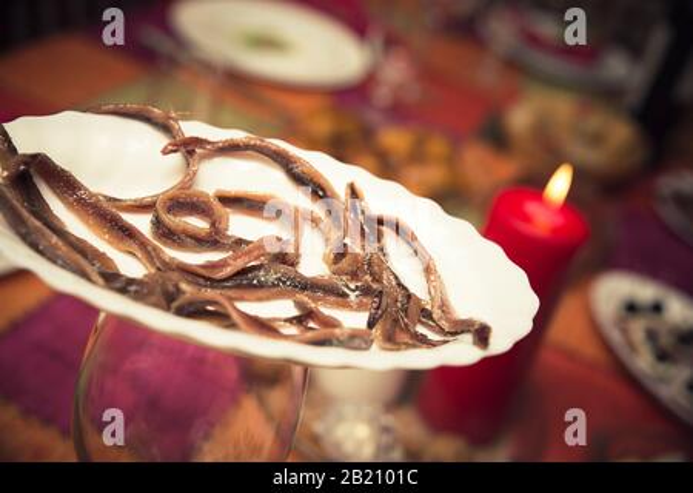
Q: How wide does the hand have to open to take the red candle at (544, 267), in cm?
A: 5 centimeters.
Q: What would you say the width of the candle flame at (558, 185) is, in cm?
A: 1 centimeter.
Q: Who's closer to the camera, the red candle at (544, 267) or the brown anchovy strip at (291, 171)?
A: The brown anchovy strip.
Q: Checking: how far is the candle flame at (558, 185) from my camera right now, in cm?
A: 49 centimeters.
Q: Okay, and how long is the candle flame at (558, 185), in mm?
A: 22 millimeters.
